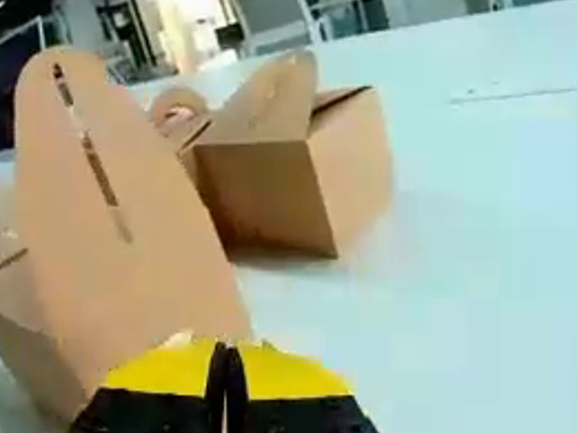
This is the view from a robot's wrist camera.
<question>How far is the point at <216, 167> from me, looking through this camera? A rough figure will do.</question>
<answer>0.31 m.</answer>
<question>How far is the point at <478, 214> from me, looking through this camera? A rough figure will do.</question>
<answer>0.29 m.</answer>
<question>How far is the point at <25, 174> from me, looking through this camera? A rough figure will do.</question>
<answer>0.15 m.</answer>
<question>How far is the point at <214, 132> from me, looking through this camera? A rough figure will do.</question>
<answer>0.31 m.</answer>
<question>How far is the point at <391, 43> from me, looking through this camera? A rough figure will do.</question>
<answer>0.91 m.</answer>
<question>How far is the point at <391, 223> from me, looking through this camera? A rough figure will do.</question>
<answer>0.31 m.</answer>
